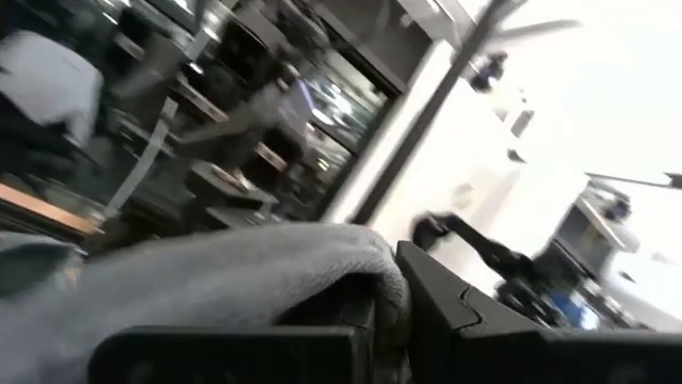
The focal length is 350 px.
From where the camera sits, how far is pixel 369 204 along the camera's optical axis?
29.80 inches

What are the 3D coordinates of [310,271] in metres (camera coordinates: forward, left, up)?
(0.072, 0.007, -0.016)

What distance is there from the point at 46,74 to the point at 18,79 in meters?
0.16

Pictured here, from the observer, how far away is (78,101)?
2.57 m

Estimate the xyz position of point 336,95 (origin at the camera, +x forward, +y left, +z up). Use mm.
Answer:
(3322, 78, 962)

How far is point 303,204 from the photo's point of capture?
3782mm

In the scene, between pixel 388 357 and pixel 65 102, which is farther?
pixel 65 102

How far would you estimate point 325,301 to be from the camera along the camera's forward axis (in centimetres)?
6.6

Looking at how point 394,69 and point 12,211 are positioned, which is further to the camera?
point 394,69

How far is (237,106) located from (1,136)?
10.092 feet

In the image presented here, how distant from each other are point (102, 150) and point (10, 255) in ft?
8.70

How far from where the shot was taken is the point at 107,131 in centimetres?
257.8

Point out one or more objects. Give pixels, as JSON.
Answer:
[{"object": "grey cloth", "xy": [236, 283]}]

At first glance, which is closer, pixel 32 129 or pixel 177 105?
pixel 177 105

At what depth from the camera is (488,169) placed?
3289 mm

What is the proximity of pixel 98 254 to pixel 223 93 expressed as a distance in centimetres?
42.2

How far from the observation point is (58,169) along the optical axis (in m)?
2.63

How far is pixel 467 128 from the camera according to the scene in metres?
3.20
